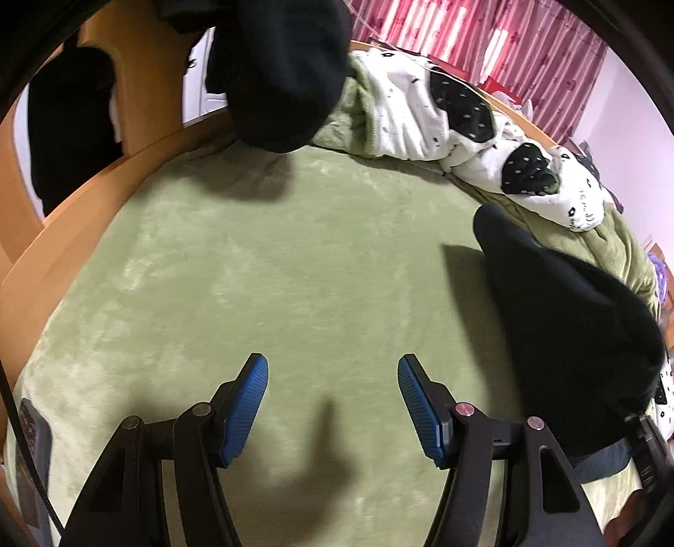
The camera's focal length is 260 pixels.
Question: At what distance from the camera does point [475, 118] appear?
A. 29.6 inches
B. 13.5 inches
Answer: B

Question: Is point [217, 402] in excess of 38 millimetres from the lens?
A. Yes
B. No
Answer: A

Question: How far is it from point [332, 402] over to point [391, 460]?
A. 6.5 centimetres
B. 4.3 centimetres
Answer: A

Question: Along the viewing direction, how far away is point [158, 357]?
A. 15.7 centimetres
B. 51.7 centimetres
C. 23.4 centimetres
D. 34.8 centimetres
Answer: A

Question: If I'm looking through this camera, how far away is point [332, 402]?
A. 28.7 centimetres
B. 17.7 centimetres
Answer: B

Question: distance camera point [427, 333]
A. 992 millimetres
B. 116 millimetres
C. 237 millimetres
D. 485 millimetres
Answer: C

